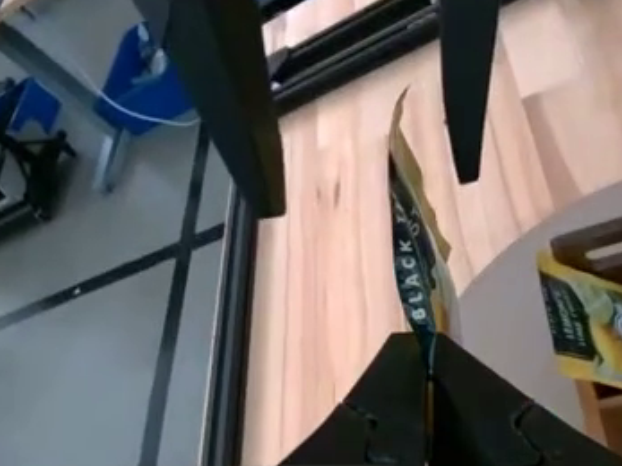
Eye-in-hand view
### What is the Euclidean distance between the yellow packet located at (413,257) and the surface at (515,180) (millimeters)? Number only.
317

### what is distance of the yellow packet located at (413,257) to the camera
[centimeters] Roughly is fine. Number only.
11

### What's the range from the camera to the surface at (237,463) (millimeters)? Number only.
400

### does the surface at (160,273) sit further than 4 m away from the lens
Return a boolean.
false

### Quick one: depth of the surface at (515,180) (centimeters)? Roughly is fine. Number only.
39

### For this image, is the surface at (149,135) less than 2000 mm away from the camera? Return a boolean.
false

